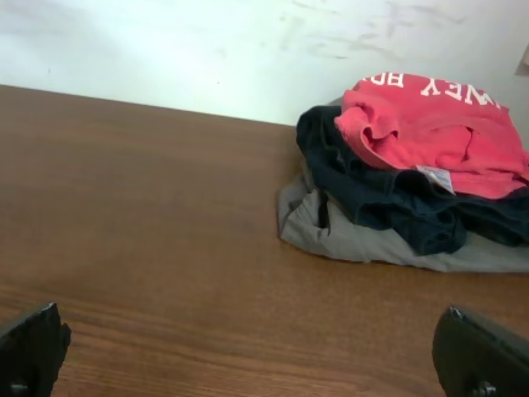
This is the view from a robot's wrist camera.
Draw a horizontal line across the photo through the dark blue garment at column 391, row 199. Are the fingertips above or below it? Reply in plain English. In the photo, the fingertips are below the dark blue garment at column 391, row 199.
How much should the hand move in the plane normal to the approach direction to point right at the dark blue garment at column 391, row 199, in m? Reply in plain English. Move 0.121 meters to the right and 0.089 meters down.
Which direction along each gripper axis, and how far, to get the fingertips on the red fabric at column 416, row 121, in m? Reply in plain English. In the end effector's own frame, reaching the red fabric at column 416, row 121 takes a move of 0.170 meters to the right, 0.047 meters down and 0.329 meters forward.
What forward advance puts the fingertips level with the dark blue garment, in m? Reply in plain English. 0.235 meters ahead.
